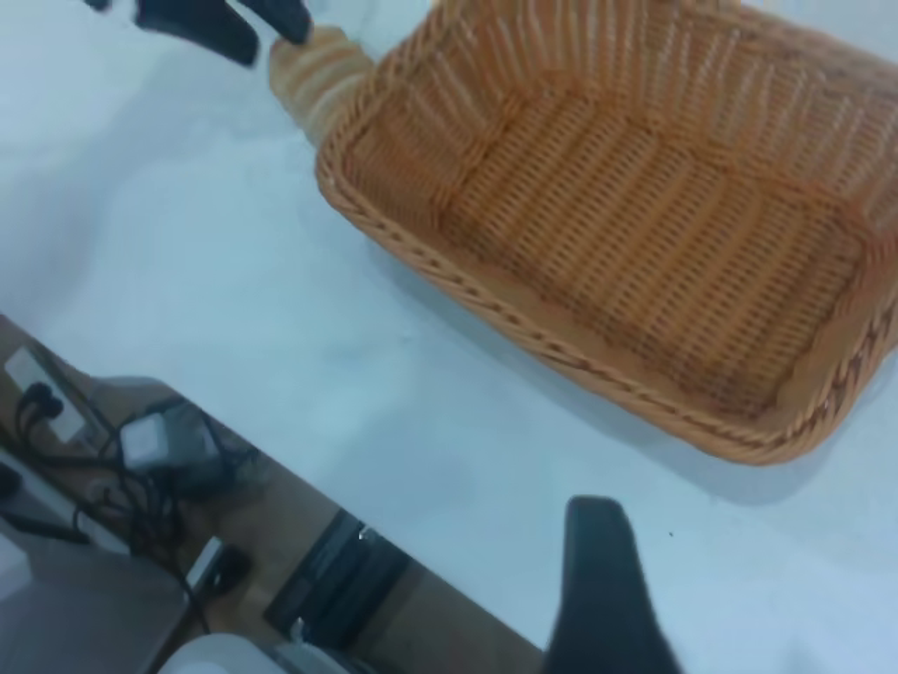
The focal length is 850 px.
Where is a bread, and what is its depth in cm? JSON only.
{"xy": [317, 62], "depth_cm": 53.7}
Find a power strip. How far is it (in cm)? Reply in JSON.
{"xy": [48, 396], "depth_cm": 166.2}
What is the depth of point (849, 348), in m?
0.355
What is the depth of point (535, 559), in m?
0.451
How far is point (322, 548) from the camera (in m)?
1.376
